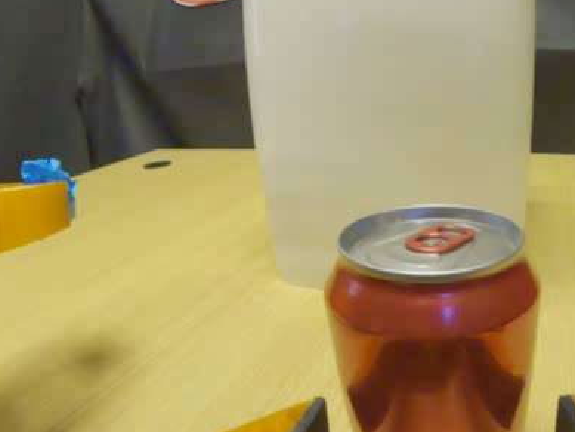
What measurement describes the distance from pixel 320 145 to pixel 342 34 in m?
0.08

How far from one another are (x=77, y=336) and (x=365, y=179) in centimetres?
24.1

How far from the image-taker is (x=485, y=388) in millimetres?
106

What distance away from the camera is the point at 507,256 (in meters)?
0.10

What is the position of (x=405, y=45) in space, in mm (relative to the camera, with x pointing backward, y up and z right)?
(-257, 115, 64)

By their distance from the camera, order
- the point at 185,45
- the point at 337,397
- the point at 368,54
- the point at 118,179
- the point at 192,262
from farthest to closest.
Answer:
the point at 185,45 → the point at 118,179 → the point at 192,262 → the point at 368,54 → the point at 337,397

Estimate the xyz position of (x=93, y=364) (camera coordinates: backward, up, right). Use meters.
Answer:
(-0.272, -0.103, -0.132)

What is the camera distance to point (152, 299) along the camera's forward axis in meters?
0.35

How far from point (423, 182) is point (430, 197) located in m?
0.01

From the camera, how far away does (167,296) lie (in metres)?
0.35

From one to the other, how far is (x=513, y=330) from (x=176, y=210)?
1.672 feet

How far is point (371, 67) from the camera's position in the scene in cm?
26.9

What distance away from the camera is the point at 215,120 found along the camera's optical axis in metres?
1.01

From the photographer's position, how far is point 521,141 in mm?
267

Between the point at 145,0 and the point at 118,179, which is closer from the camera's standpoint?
the point at 118,179

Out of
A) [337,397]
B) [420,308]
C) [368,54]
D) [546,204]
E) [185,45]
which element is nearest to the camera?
[420,308]

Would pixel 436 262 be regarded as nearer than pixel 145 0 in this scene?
Yes

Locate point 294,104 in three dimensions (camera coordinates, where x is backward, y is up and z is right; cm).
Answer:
(-30.1, 8.1, 0.2)

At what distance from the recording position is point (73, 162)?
46.06 inches

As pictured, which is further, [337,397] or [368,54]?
[368,54]

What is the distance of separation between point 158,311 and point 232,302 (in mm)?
57

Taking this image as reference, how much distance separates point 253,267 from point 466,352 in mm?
298

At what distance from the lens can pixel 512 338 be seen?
101 millimetres
